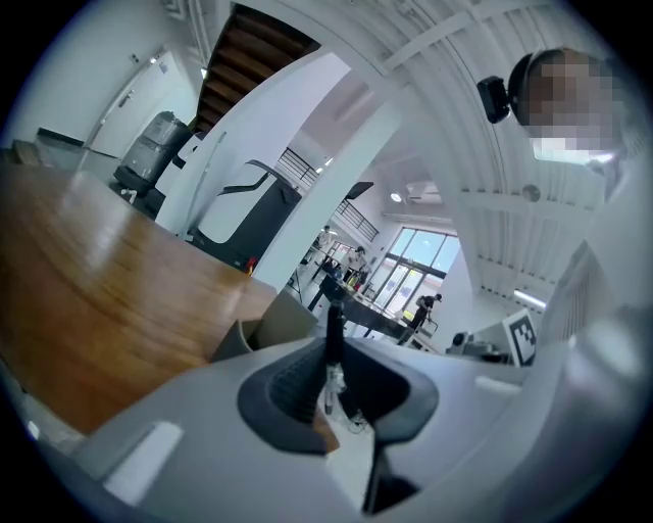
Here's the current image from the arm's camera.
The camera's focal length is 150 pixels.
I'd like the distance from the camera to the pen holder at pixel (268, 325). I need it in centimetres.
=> 23.1 cm
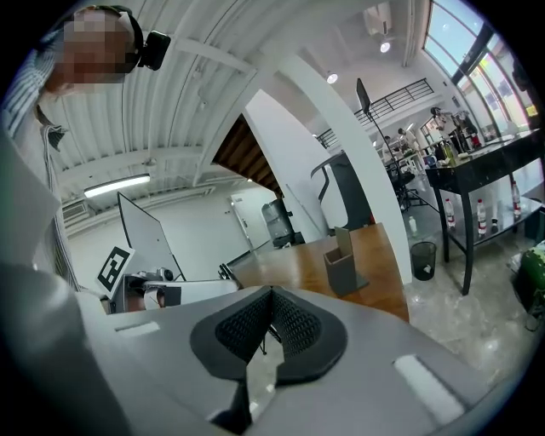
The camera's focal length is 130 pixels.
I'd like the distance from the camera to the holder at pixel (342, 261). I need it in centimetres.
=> 26.9 cm
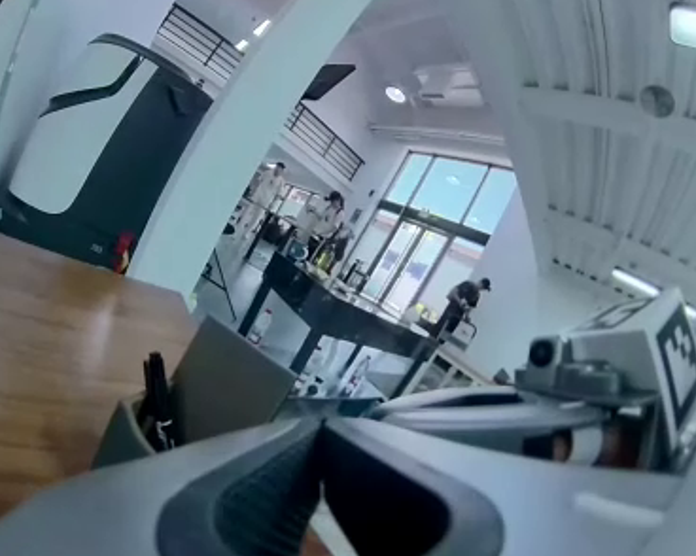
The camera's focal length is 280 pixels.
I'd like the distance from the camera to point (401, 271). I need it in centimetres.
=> 672.9 cm
